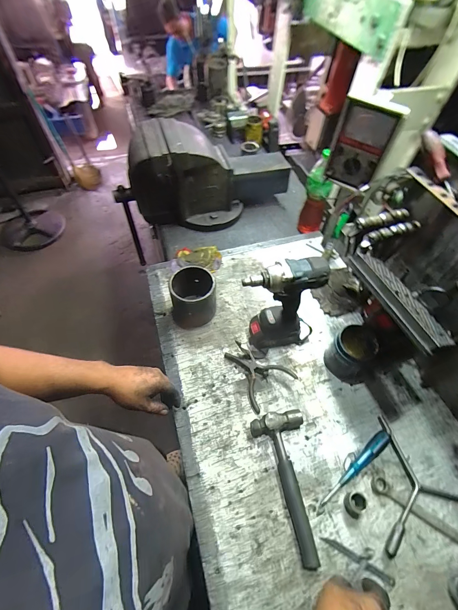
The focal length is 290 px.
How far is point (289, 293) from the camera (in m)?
0.592
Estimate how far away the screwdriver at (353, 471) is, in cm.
55.3
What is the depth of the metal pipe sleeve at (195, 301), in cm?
72.5
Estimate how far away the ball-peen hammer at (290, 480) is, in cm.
53.9
